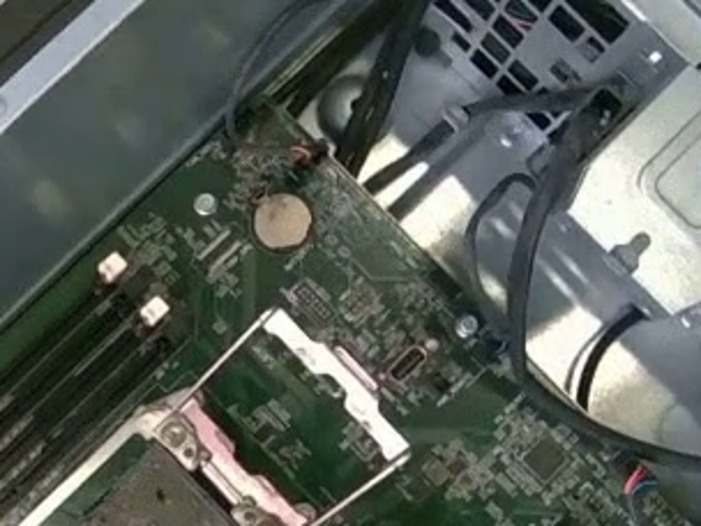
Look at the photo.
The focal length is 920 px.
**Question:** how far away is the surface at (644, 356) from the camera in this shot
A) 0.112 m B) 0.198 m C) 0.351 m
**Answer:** C

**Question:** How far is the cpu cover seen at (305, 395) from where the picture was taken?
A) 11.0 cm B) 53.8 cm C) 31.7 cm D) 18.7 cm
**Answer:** C

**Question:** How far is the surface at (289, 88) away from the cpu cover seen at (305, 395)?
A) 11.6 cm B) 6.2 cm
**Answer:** A

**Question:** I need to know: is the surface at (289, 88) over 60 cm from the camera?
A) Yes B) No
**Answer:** B

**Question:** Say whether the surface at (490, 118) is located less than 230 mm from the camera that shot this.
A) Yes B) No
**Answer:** B

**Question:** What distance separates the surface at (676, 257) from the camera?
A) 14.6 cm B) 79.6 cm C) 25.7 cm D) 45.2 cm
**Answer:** C

